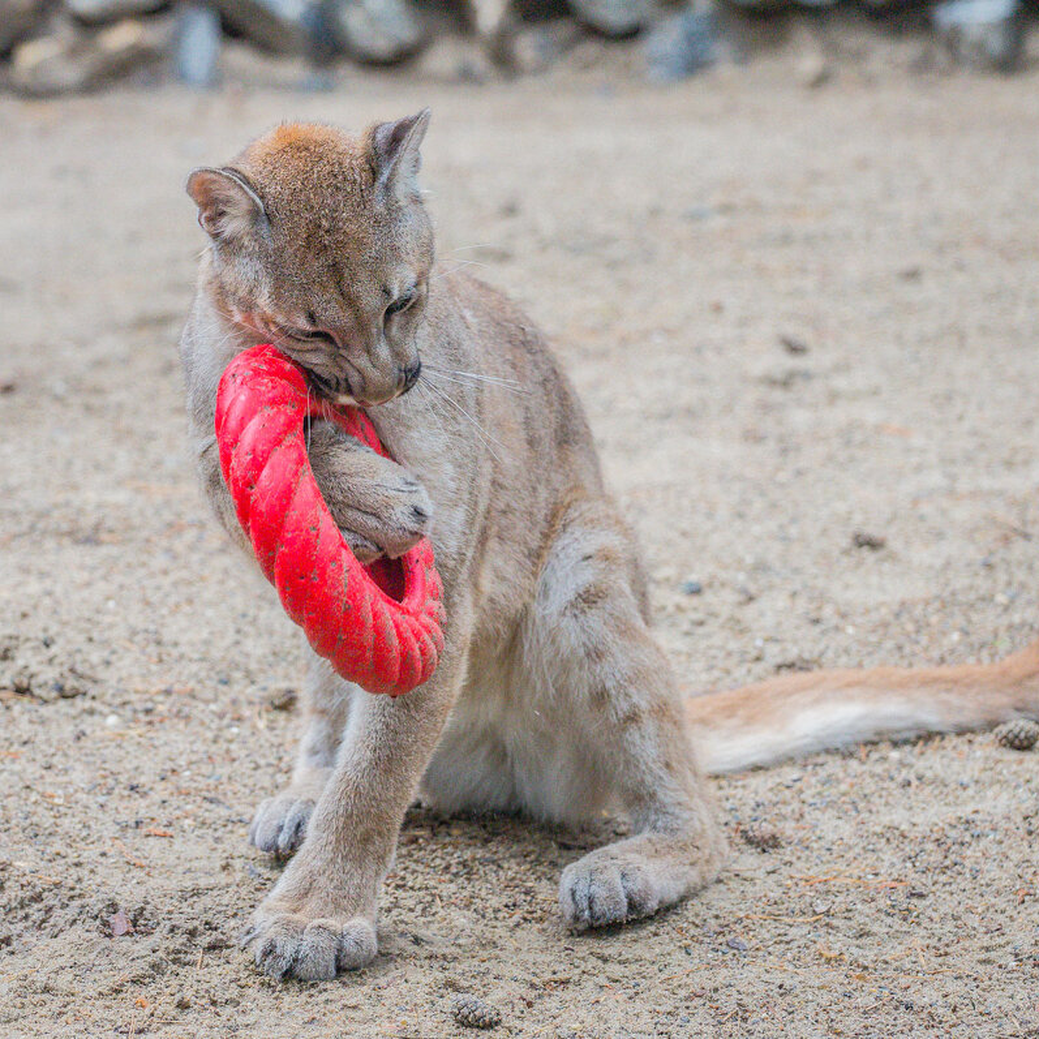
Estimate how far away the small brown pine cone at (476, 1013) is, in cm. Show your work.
Opposite edges: (453, 1002), (498, 1024)
True size ≈ 10.8 cm
Size in the image = √((498 - 453)² + (1024 - 1002)²) = 50 px
Focal length ≈ 1510 px
Depth = focal length · true size / size in the image = 1510 · 10.8 / 50 = 326.2 cm
